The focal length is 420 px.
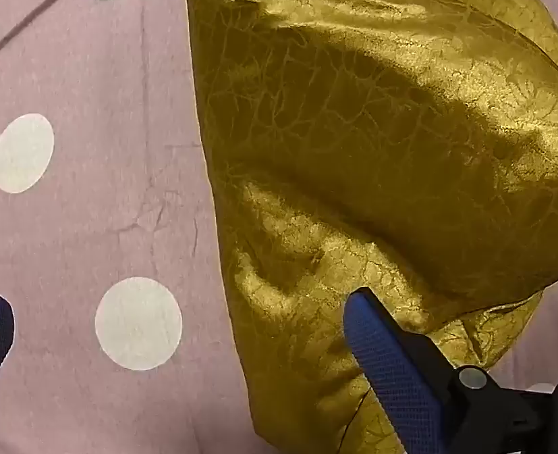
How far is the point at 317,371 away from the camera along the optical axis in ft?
0.726

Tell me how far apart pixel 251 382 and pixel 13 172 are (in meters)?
0.256

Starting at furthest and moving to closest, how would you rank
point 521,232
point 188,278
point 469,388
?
point 188,278, point 521,232, point 469,388

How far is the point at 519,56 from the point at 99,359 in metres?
0.323

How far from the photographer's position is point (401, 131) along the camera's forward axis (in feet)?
0.561

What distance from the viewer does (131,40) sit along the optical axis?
0.306m

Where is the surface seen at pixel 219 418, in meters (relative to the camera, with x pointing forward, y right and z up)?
(0.277, -0.036, -0.139)

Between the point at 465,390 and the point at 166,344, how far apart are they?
0.242 metres

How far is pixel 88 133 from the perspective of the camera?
0.980 feet

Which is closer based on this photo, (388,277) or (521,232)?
(521,232)

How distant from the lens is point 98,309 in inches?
11.26

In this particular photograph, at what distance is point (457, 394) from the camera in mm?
79

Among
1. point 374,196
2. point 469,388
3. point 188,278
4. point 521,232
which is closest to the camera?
point 469,388

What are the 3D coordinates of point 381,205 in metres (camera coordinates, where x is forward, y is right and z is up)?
(0.195, 0.049, 0.009)

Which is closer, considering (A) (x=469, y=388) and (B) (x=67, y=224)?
(A) (x=469, y=388)

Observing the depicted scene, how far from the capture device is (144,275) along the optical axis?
0.944ft

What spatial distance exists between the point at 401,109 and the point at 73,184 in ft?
0.816

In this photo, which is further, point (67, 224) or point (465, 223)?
point (67, 224)

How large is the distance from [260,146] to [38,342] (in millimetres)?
235

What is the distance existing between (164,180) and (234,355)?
13.6 cm

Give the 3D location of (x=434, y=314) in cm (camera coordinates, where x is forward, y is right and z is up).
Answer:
(21.1, 8.5, -4.8)

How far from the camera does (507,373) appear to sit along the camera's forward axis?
10.31 inches

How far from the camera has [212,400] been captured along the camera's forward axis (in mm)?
278
